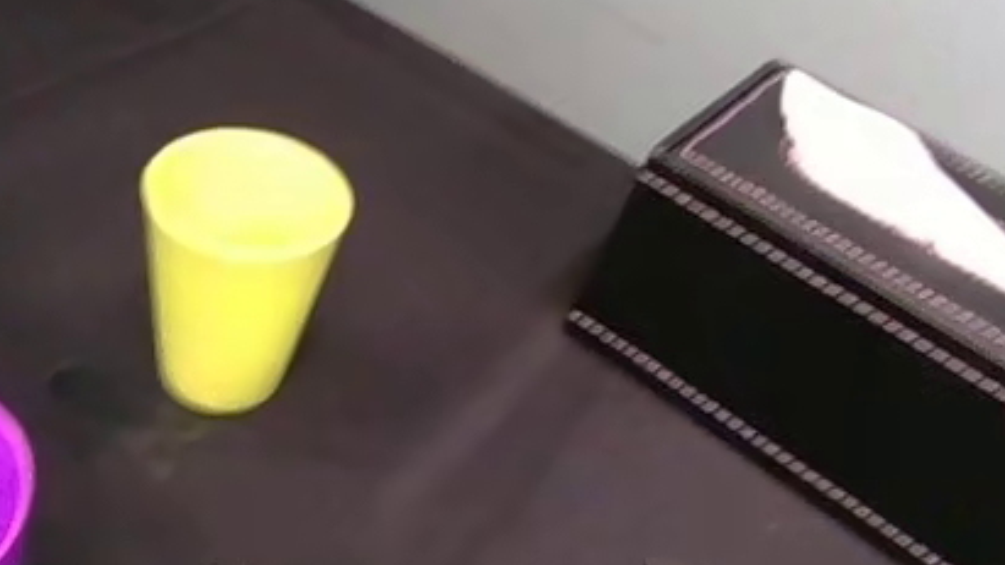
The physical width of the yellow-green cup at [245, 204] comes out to 6 cm.
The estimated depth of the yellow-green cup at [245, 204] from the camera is 33 cm.
